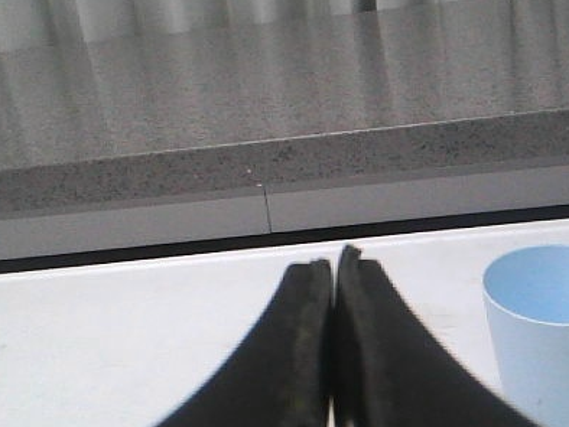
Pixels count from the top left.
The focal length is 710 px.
the surface at column 306, row 208 distance from lens	59.2 centimeters
pixel of the white tabletop	column 42, row 364
nearer the camera, the surface at column 35, row 332 or the surface at column 223, row 127	the surface at column 35, row 332
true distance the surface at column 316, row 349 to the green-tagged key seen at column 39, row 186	not visible
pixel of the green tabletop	not found
